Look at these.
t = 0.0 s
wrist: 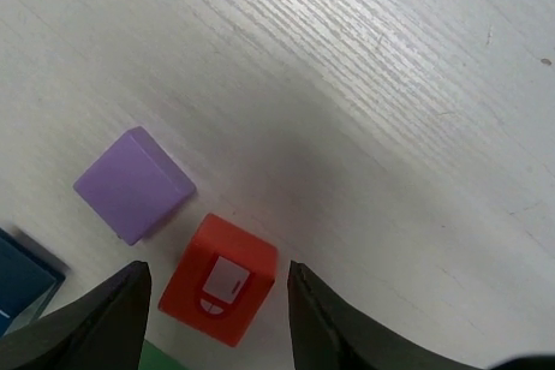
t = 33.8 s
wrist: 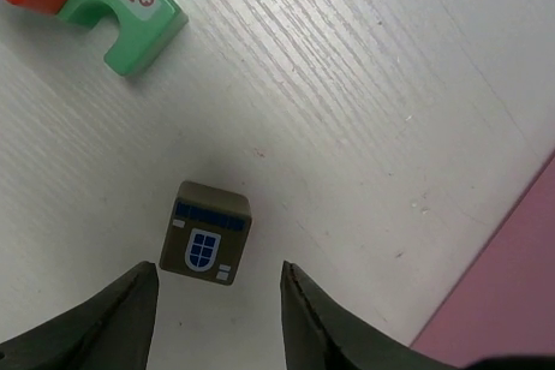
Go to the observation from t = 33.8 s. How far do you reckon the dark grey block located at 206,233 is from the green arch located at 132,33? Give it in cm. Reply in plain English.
Straight-line distance, the dark grey block located at 206,233 to the green arch located at 132,33: 7.3 centimeters.
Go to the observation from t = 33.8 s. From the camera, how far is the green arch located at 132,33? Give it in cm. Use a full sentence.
The green arch located at 132,33 sits 15.2 centimeters from the camera.
